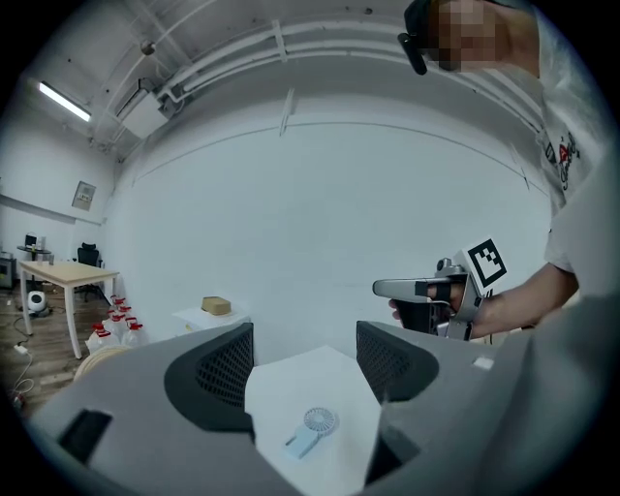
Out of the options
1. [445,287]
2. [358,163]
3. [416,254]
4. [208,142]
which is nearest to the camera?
[445,287]

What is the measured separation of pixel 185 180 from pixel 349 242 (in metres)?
1.519

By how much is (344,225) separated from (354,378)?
695 mm

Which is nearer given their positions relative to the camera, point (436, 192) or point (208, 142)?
point (436, 192)

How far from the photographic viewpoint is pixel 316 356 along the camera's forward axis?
0.565 metres

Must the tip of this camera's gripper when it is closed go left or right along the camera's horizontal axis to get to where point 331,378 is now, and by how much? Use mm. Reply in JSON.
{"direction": "right", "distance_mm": 68}

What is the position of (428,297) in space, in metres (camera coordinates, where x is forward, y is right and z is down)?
(0.148, 0.147, 0.061)

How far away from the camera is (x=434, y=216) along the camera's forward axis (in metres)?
0.702

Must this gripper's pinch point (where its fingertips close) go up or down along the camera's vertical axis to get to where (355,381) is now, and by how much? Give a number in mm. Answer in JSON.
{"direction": "down", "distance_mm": 405}

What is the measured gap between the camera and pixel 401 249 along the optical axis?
71.1cm

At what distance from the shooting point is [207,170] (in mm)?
1004

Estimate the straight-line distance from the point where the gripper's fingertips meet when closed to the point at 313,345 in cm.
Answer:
76.0

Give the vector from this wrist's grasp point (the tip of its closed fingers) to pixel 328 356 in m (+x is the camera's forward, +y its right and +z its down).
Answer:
(0.450, 0.074, 0.424)

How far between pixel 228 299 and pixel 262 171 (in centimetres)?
86.7

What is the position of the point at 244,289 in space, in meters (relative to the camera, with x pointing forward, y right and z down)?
(0.808, -0.388, 0.237)

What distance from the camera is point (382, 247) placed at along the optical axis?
2.391 ft

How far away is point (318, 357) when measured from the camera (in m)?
0.552

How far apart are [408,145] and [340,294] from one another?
109.2cm

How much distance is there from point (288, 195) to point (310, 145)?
0.406 meters

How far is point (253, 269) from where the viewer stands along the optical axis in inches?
32.12

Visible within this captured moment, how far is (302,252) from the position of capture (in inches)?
31.01

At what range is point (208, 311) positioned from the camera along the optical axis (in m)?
0.610

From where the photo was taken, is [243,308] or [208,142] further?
[208,142]

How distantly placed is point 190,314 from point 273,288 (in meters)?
0.459

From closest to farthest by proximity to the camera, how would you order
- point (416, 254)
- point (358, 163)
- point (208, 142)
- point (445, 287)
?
point (445, 287)
point (416, 254)
point (358, 163)
point (208, 142)

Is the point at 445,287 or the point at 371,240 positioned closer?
the point at 445,287

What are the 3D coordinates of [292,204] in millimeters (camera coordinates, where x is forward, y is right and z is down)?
(835, -107, -261)
